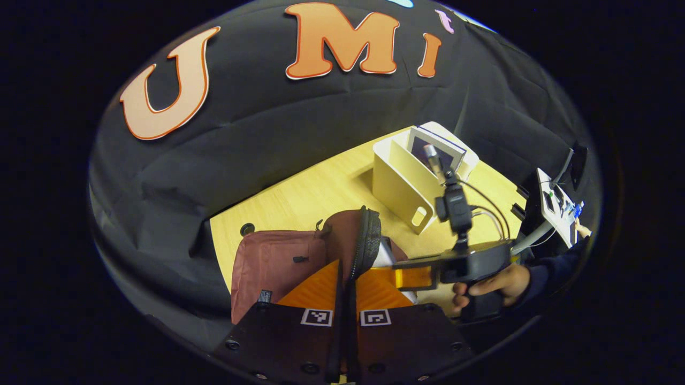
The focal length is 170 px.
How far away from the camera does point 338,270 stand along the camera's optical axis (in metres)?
0.123

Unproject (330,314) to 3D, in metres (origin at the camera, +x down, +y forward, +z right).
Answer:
(0.065, 0.064, -0.005)

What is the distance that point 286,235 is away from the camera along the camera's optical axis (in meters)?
0.353

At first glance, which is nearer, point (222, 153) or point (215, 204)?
point (222, 153)

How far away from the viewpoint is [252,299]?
0.251 m

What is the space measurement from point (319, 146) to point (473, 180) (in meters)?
0.615

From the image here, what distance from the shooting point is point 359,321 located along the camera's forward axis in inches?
2.37

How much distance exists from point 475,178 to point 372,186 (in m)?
0.443

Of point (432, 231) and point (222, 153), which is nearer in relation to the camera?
point (222, 153)

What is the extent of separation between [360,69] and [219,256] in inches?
29.85

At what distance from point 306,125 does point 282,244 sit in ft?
1.216

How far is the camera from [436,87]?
0.549 m

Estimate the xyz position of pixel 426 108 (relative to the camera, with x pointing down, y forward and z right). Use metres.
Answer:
(-0.487, 0.660, 0.415)

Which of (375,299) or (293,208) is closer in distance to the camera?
(375,299)

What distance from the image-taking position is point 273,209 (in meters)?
0.519

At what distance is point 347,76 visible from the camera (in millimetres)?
367

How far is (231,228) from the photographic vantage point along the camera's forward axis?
18.63 inches

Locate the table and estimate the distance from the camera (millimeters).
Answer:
[320,192], 557 millimeters
